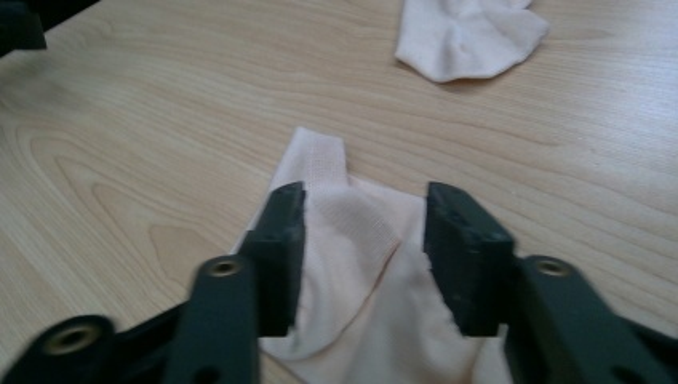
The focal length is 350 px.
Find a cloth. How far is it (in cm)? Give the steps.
Location: (467, 37)
Endpoints: (398, 41), (539, 41)
Size in the image = 539 - 398 = 141 px
Physical size ≈ 7.8 cm
Depth = focal length · physical size / size in the image = 350 · 7.8 / 141 = 19.4 cm
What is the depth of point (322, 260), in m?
0.138
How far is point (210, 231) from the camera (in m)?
0.162
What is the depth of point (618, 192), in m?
0.136
